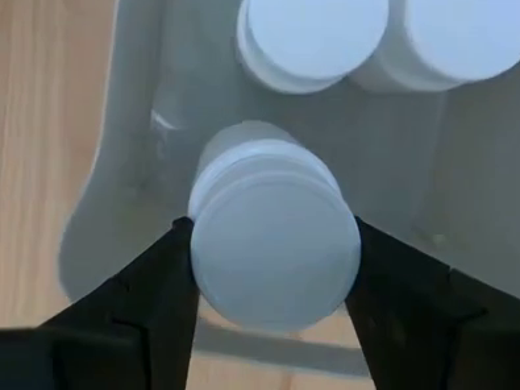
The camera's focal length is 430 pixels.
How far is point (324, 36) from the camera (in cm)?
10.9
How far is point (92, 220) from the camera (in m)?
0.13
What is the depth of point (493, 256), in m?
0.13
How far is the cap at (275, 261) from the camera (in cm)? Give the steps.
True size ≈ 3.1 cm
Endpoints: (275, 173), (275, 330)
Apparent size = 330 - 173 = 157 px
Distance from the camera = focal length * true size / apparent size = 430 * 3.1 / 157 = 8.5 cm
